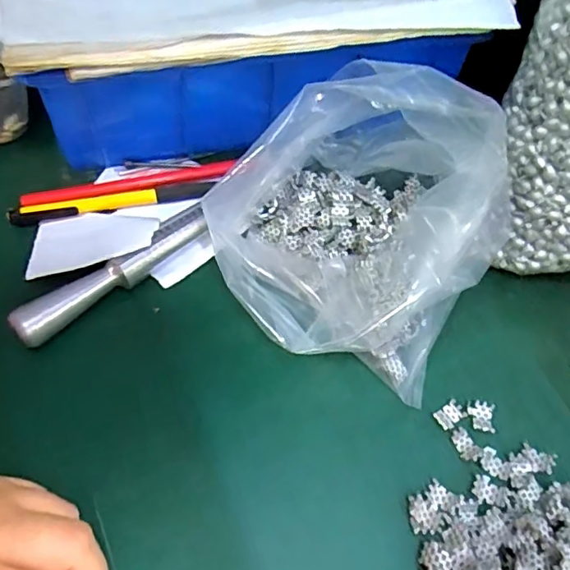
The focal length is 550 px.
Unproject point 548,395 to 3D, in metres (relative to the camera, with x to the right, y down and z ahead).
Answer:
(0.146, 0.061, 0.304)

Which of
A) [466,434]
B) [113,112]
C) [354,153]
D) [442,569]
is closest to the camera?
[442,569]

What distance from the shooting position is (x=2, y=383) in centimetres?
29.4

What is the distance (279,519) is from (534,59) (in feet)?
0.903

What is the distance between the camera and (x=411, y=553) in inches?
10.07

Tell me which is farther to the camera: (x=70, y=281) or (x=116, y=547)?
(x=70, y=281)

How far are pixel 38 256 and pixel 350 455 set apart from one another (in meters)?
0.207

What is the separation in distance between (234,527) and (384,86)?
233 millimetres

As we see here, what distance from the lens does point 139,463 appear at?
0.908ft

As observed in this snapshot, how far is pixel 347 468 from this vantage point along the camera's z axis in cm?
27.6

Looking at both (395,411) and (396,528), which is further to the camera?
(395,411)

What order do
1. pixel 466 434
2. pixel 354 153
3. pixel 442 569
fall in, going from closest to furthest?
pixel 442 569
pixel 466 434
pixel 354 153

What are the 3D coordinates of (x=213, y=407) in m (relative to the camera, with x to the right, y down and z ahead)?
(-0.039, 0.066, 0.295)

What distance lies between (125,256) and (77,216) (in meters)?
0.061

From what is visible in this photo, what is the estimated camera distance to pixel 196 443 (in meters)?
0.285

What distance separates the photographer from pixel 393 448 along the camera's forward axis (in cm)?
28.2

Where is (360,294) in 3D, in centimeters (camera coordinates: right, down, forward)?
(4.1, 0.5, 29.4)

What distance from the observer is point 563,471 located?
11.11 inches

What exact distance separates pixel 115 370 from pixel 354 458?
0.137 m

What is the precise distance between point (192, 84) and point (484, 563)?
1.073 feet

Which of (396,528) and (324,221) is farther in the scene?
(324,221)

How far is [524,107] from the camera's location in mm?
305

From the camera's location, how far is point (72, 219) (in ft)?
1.126
